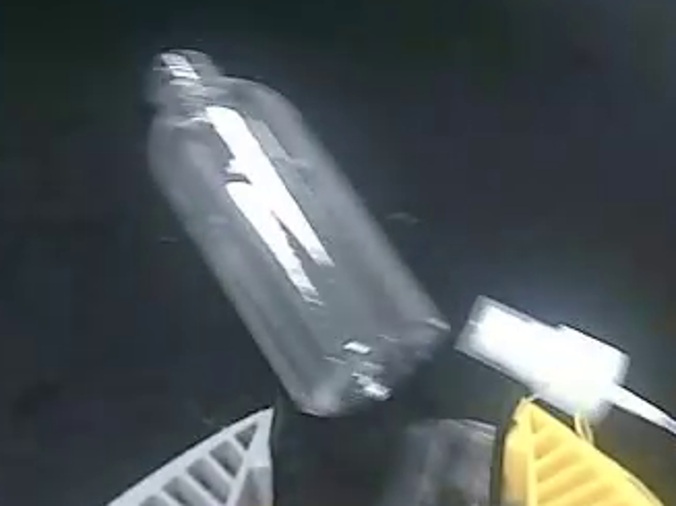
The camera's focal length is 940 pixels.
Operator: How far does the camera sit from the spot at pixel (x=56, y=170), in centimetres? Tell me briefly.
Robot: Relative to the camera, the spot at pixel (x=56, y=170) sits at a depth of 27.1 cm.
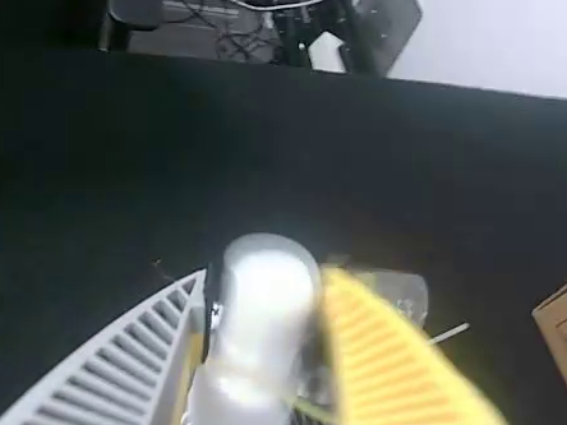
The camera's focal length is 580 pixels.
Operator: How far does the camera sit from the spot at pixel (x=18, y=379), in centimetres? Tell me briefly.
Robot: Relative to the camera, the spot at pixel (x=18, y=379) sits at a depth of 33.8 cm.
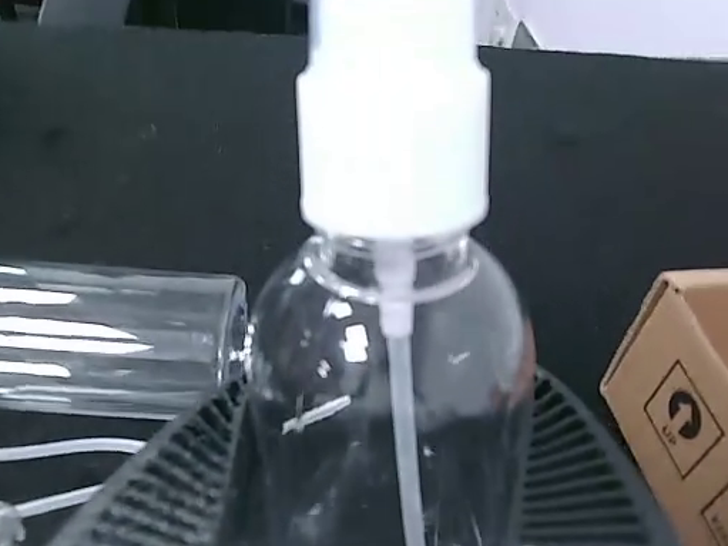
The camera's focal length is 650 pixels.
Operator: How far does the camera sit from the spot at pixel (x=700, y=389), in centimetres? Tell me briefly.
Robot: Relative to the camera, the spot at pixel (x=700, y=389) sits at a depth of 15.5 cm.
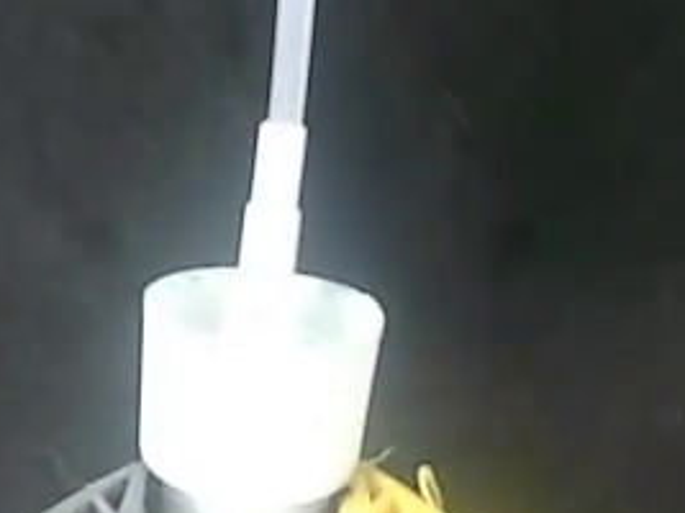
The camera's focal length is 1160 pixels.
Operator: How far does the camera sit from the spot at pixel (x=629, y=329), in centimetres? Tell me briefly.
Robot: Relative to the camera, the spot at pixel (x=629, y=329) sits at a depth of 15.9 cm.
